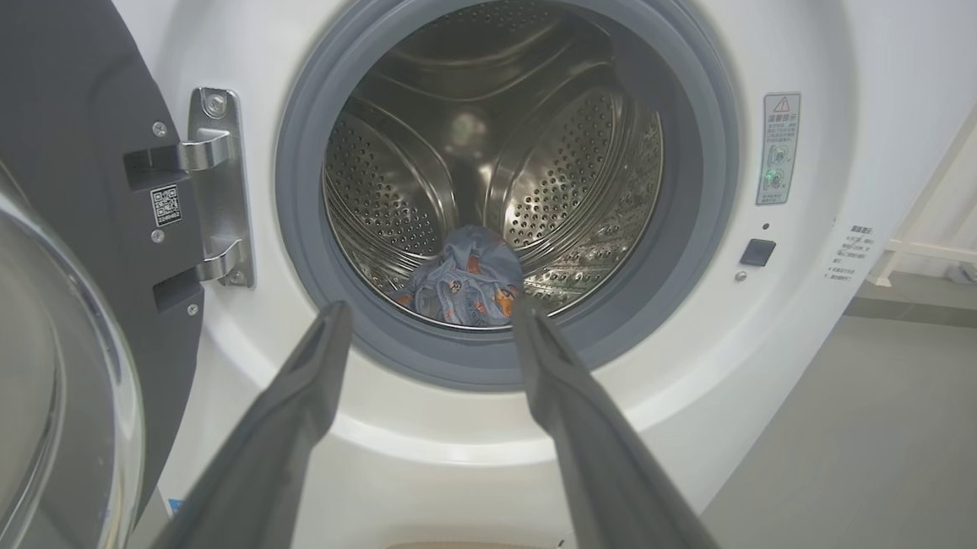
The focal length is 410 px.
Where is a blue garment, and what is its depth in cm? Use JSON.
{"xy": [460, 290], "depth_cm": 43.9}
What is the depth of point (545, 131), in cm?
57.0
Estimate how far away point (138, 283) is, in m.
0.20
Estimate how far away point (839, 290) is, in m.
0.30
